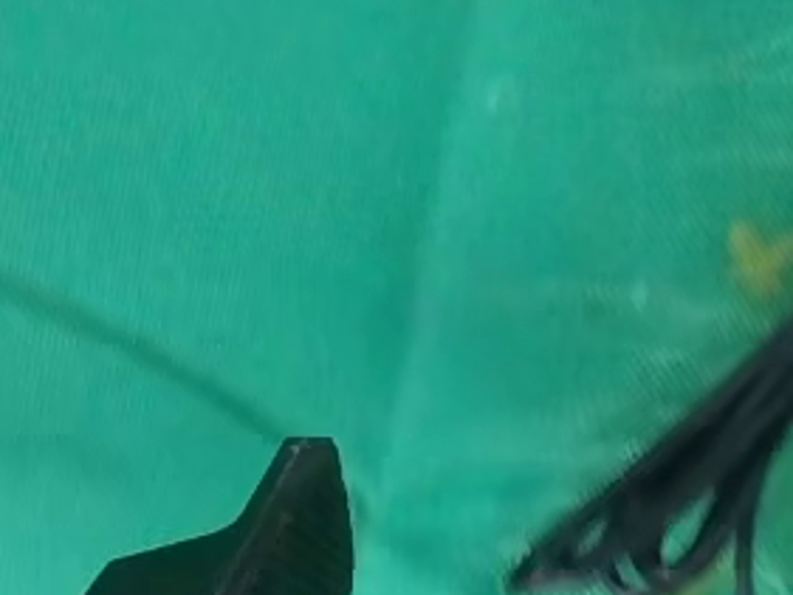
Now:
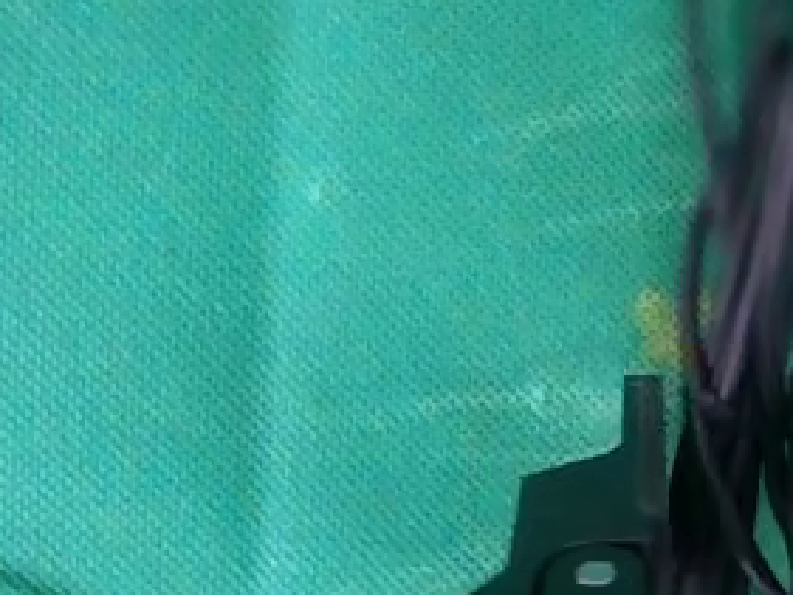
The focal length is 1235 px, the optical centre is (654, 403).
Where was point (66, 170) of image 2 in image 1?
[296, 48]
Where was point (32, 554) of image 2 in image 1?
[213, 362]
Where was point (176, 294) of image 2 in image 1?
[367, 164]
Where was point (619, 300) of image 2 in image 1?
[718, 227]
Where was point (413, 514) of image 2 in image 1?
[527, 378]
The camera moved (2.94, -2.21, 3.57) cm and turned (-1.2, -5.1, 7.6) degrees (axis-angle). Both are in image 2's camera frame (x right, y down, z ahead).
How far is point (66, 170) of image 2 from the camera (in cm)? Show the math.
Match in image 1: (296, 48)
Lens distortion: small
Corrected for the turn = (296, 48) rotated by (1.2, 5.1, -7.6) degrees = (366, 71)
Parallax in x = 366 - 66 = 300 px
Pixels from centre = 366 - 654 = -288 px
Depth = (focal length * move right - pixels from centre * move ahead) / parallax = (1235 * 2.94 - (-288) * 3.57) / 300 = (3630.9 - (-1028.16)) / 300 = 4659.06 / 300 = 15.5 cm
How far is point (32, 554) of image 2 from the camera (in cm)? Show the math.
Match in image 1: (213, 362)
Lens distortion: small
Corrected for the turn = (213, 362) rotated by (1.2, 5.1, -7.6) degrees = (330, 388)
Parallax in x = 330 - 32 = 298 px
Pixels from centre = 330 - 654 = -324 px
Depth = (focal length * move right - pixels from centre * move ahead) / parallax = (1235 * 2.94 - (-324) * 3.57) / 298 = (3630.9 - (-1156.68)) / 298 = 4787.58 / 298 = 16.1 cm
